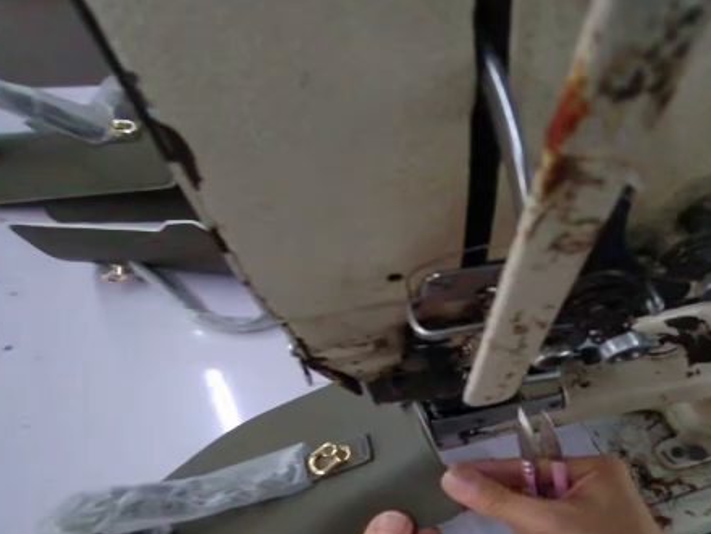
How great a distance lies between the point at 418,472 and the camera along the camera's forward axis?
0.738 ft

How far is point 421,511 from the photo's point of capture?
0.220 metres

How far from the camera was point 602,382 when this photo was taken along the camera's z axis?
0.885 feet

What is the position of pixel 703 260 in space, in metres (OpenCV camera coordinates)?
(0.078, -0.005, 0.105)

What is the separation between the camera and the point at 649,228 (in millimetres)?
113

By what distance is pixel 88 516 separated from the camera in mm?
235

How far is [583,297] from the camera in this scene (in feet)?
0.381

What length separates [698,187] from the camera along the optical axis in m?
0.105

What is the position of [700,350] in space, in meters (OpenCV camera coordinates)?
(0.215, 0.062, 0.275)

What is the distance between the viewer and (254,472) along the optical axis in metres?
0.244

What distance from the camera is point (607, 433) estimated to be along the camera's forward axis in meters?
0.373
